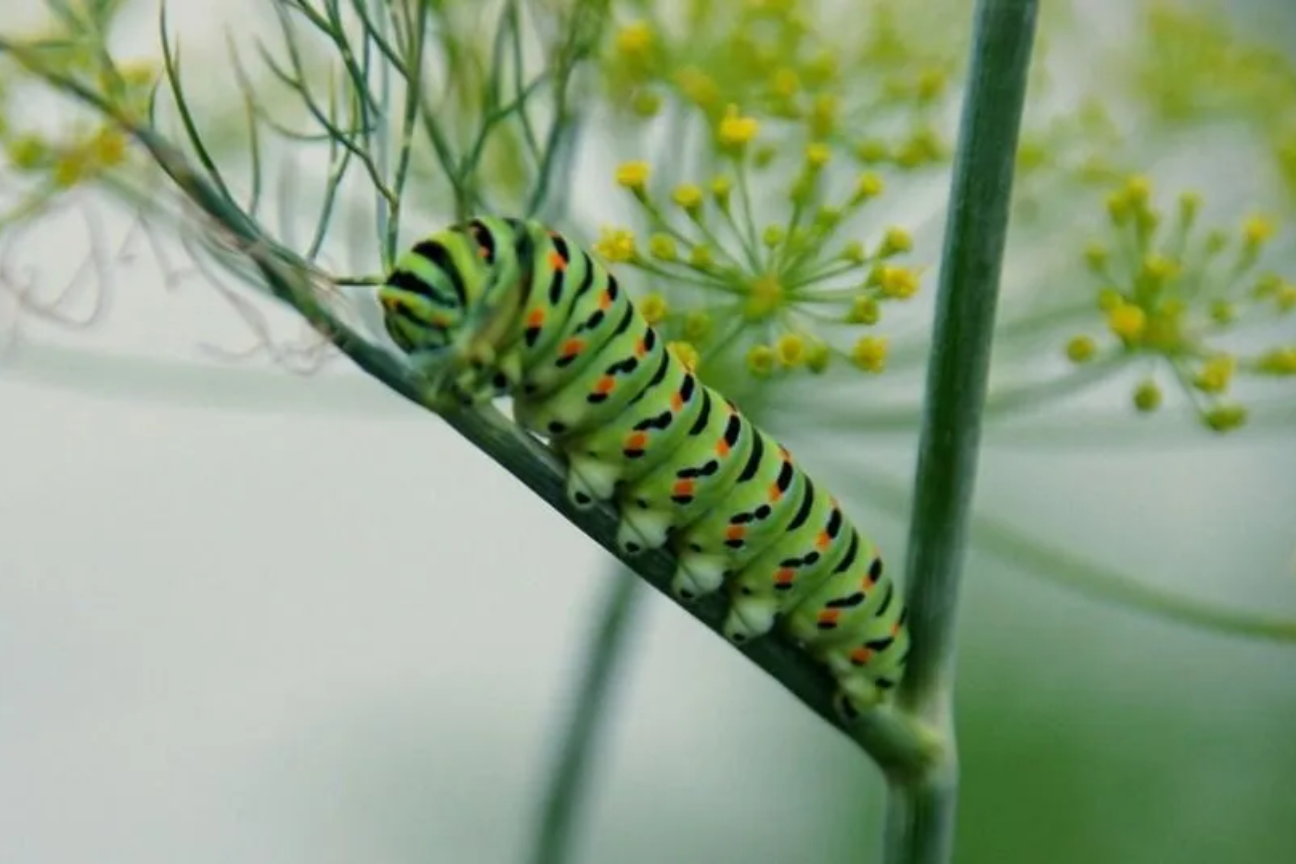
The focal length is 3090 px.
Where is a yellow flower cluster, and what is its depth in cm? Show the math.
Location: (763, 264)
Opposite edges: (606, 227), (911, 296)
Apparent size = sqrt((911 - 606)**2 + (296 - 227)**2) = 313 px
Real size ~ 2.1 cm
Distance from the camera = focal length * real size / apparent size = 3090 * 2.1 / 313 = 20.7 cm
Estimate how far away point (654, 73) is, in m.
0.229
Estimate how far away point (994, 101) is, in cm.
18.2
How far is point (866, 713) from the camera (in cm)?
19.4
